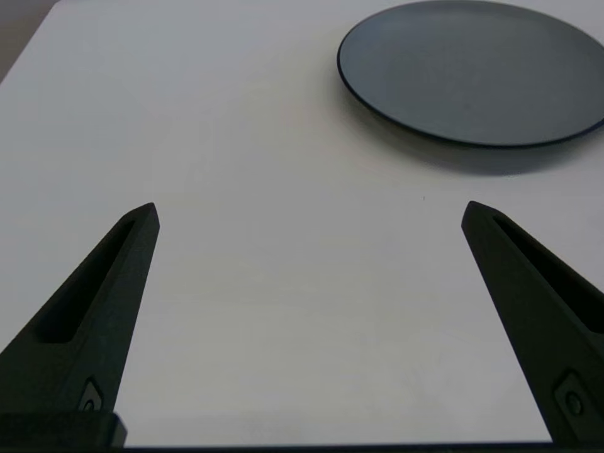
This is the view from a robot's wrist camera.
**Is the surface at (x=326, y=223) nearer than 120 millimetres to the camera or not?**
no

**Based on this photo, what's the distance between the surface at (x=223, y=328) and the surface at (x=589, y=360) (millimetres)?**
183 millimetres

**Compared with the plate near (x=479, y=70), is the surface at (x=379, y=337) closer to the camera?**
yes

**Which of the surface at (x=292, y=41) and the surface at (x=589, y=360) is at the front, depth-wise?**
the surface at (x=589, y=360)

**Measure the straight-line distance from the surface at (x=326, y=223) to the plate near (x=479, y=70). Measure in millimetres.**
215 millimetres

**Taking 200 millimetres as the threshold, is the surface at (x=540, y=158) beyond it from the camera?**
yes

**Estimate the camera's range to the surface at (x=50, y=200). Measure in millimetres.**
292 millimetres

